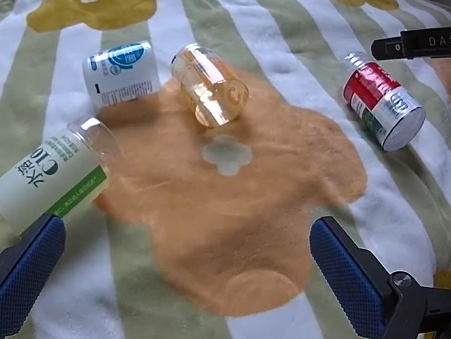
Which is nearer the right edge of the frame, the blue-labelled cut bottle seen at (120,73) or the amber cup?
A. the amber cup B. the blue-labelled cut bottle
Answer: A
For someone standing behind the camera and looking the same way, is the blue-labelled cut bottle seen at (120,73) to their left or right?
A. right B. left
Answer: B
